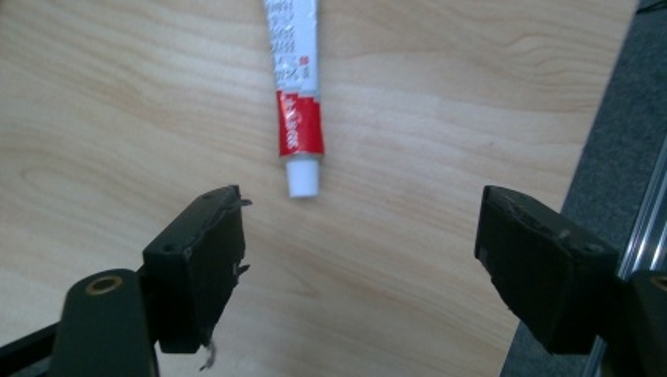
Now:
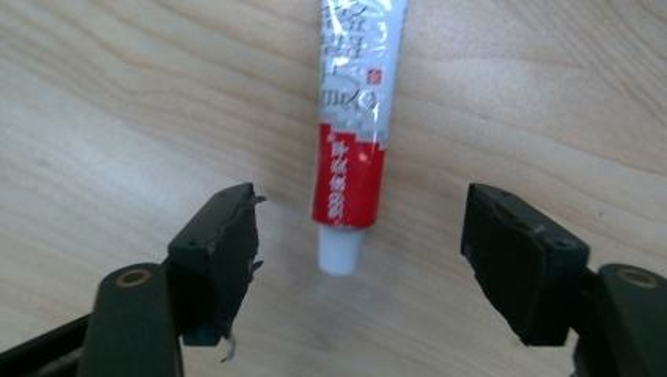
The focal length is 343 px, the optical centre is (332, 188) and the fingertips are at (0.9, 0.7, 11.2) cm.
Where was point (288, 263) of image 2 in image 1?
[271, 215]
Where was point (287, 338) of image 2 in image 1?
[277, 287]
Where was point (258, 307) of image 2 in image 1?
[250, 259]
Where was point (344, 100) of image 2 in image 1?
[288, 75]
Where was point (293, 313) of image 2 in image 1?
[280, 261]
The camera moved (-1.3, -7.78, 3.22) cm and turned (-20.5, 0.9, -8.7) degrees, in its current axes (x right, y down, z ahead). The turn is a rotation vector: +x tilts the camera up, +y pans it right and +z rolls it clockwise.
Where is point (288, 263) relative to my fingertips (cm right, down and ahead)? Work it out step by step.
In image 1: (271, 215)
Lens distortion: small
Corrected for the turn = (271, 215) rotated by (20.5, -0.9, 8.7) degrees = (269, 79)
Shift in y = 79 - 263 = -184 px
Pixels from centre = 79 - 188 = -109 px
Depth = (focal length · move down - pixels from centre · move ahead) / shift = (343 · (-7.78) - (-109) · 3.22) / (-184) = (-2668.54 - (-350.98)) / (-184) = -2317.56 / (-184) = 12.6 cm
Right of the camera = (x - centre x) · depth / focal length = (288 - 332) · 12.6 / 343 = -1.6 cm
Down from the camera = (y - centre y) · depth / focal length = (263 - 188) · 12.6 / 343 = 2.8 cm
From the fingertips = (right, down, depth) - fingertips = (-1.6, 2.8, 12.6) - (0.9, 0.7, 11.2) = (-2.5, 2.1, 1.4) cm
Between the fingers? no
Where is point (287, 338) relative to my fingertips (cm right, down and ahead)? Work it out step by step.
In image 1: (277, 287)
Lens distortion: small
Corrected for the turn = (277, 287) rotated by (20.5, -0.9, 8.7) degrees = (269, 153)
Shift in y = 153 - 338 = -185 px
Pixels from centre = 153 - 188 = -35 px
Depth = (focal length · move down - pixels from centre · move ahead) / shift = (343 · (-7.78) - (-35) · 3.22) / (-185) = (-2668.54 - (-112.7)) / (-185) = -2555.84 / (-185) = 13.8 cm
Right of the camera = (x - centre x) · depth / focal length = (287 - 332) · 13.8 / 343 = -1.8 cm
Down from the camera = (y - centre y) · depth / focal length = (338 - 188) · 13.8 / 343 = 6.0 cm
From the fingertips = (right, down, depth) - fingertips = (-1.8, 6.0, 13.8) - (0.9, 0.7, 11.2) = (-2.7, 5.3, 2.6) cm
Between the fingers? no
